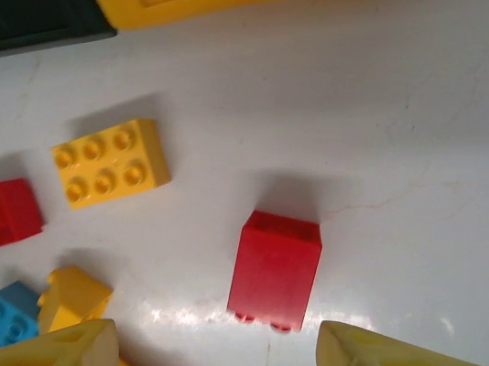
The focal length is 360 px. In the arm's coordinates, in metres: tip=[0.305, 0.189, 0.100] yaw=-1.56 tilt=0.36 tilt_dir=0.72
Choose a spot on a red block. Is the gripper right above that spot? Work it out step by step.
Red block: pixel (280, 248)
Spot straight below the gripper: (249, 266)
Offset right in the image ≈ 0.013 m
Offset up in the image ≈ 0.009 m
Image right, in the arm's axes = (cos(yaw), sin(yaw)) = (cos(-1.56), sin(-1.56)) = (0.011, -1.000)
Image up, in the arm's axes = (-sin(yaw), cos(yaw)) = (1.000, 0.011)
Move = offset right × image right + offset up × image up = 0.013 × (0.011, -1.000) + 0.009 × (1.000, 0.011) = (0.009, -0.013) m
New position = tip + move = (0.305, 0.189) + (0.009, -0.013) = (0.314, 0.176) m
Length of the move = √(0.009² + (-0.013)²) = 0.016 m
Lined up (within 0.02 m)? 0.016 < 0.02, so yes
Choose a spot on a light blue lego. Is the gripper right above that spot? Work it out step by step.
Light blue lego: pixel (9, 323)
Spot straight below the gripper: (249, 266)
Offset right in the image ≈ -0.135 m
Offset up in the image ≈ -0.051 m
Image right, in the arm's axes = (cos(yaw), sin(yaw)) = (cos(-1.56), sin(-1.56)) = (0.011, -1.000)
Image up, in the arm's axes = (-sin(yaw), cos(yaw)) = (1.000, 0.011)
Move = offset right × image right + offset up × image up = -0.135 × (0.011, -1.000) + (-0.051) × (1.000, 0.011) = (-0.052, 0.134) m
New position = tip + move = (0.305, 0.189) + (-0.052, 0.134) = (0.253, 0.323) m
Length of the move = √((-0.052)² + 0.134²) = 0.144 m
Lined up (within 0.02 m)? 0.144 ≥ 0.02, so no
